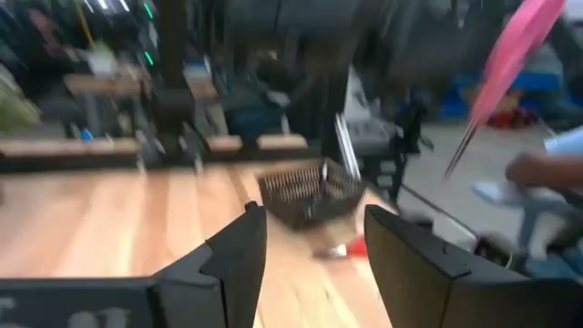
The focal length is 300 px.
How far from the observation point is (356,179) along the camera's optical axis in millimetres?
491

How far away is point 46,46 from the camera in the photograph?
273.5 cm

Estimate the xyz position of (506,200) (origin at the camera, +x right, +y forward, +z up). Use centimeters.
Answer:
(55.8, 76.4, -9.0)

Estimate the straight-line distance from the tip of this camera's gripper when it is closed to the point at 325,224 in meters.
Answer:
0.349

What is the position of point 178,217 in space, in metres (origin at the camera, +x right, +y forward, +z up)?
(-0.170, 0.434, -0.075)

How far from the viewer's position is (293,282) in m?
0.332

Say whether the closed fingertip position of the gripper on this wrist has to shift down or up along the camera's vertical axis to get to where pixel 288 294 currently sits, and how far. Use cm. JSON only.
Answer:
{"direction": "down", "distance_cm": 11.8}

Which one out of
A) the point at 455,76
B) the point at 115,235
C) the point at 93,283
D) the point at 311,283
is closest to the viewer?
the point at 93,283

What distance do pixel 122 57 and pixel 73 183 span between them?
1479 mm

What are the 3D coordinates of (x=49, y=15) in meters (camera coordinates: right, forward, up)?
(-2.237, 2.681, 1.391)

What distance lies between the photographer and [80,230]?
1.255 feet

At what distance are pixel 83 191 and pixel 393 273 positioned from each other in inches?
21.43

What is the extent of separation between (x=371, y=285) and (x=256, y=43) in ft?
0.927

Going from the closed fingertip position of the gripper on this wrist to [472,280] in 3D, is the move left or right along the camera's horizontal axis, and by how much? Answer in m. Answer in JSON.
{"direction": "right", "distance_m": 0.025}

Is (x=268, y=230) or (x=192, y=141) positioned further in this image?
(x=192, y=141)

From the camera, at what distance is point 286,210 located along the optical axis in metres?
0.417

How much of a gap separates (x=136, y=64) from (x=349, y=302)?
185.7cm

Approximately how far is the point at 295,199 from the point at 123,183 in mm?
304

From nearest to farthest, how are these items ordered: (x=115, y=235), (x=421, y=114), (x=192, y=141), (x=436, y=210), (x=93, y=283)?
(x=93, y=283) < (x=115, y=235) < (x=192, y=141) < (x=421, y=114) < (x=436, y=210)

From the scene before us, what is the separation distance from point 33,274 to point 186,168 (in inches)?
12.58

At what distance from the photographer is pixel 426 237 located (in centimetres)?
7.8

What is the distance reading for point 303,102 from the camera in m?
0.647

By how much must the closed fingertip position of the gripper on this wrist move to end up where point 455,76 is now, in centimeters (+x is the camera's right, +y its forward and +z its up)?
(8.5, 6.2, 7.2)

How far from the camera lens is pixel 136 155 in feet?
1.959

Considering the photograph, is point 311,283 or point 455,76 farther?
point 311,283

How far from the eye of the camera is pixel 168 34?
0.473 m

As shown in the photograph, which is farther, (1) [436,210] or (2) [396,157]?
(1) [436,210]
